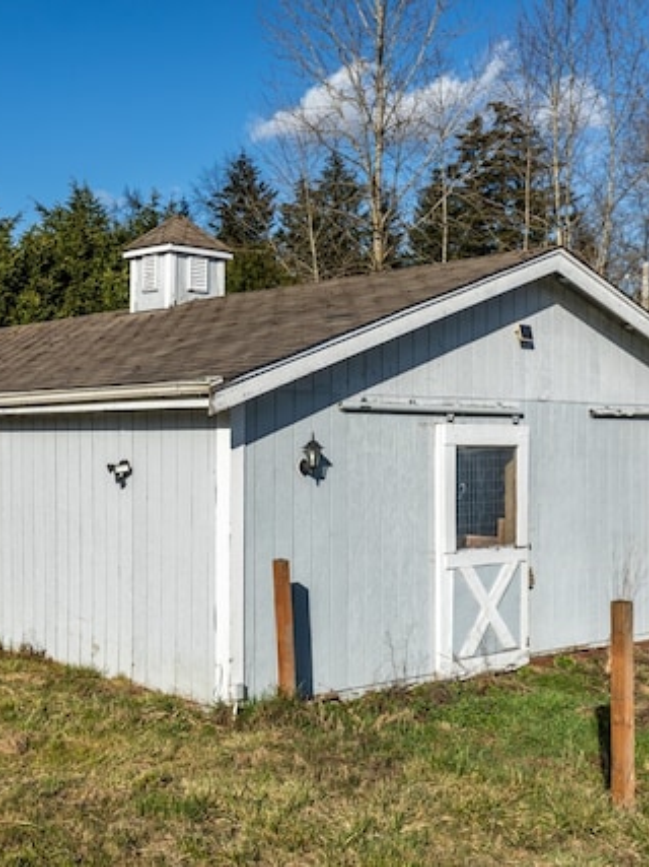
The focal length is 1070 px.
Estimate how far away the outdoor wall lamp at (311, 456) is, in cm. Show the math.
Endpoints: (314, 435), (302, 476)
Actual span ≈ 29.3 cm
Span in the image = √((314 - 302)² + (476 - 435)²) = 43 px
Distance = focal length · actual span / span in the image = 1070 · 29.3 / 43 = 729.1 cm
